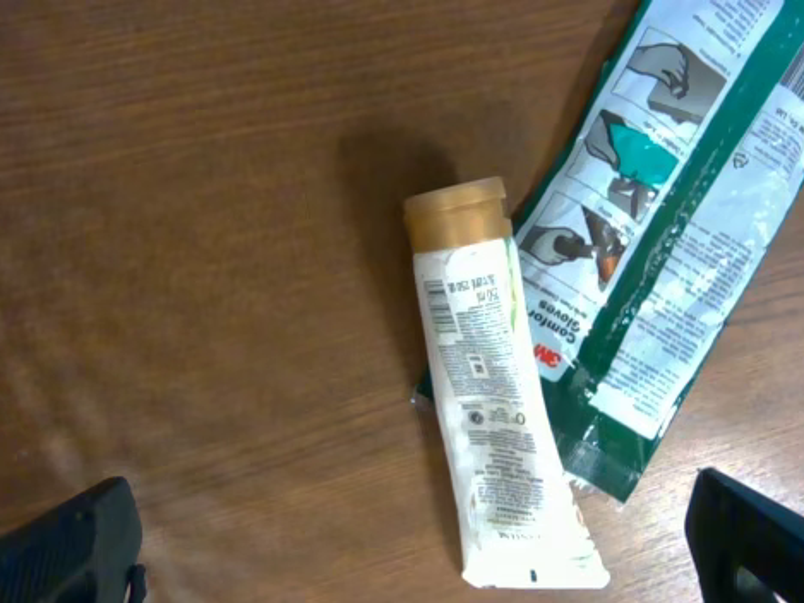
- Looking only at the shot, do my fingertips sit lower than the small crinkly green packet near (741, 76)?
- Yes.
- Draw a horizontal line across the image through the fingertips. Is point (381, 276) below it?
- No.
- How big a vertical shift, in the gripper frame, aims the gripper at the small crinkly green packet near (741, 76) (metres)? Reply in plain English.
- To line the gripper up with the small crinkly green packet in its own frame, it must move 0.055 m up.
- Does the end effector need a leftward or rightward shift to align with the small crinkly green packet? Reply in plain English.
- To line up with the small crinkly green packet, the gripper must shift right.
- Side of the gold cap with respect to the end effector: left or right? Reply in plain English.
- The lateral correction needed for the gold cap is to the right.
